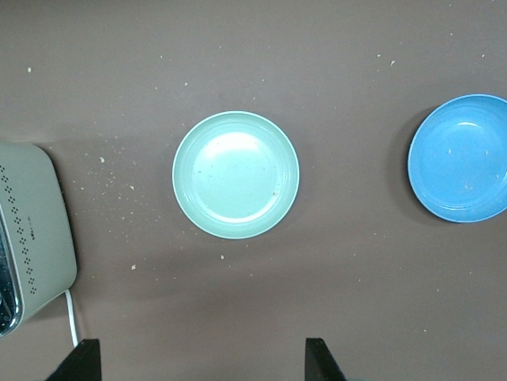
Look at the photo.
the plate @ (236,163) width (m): 0.198
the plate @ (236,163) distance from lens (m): 0.554
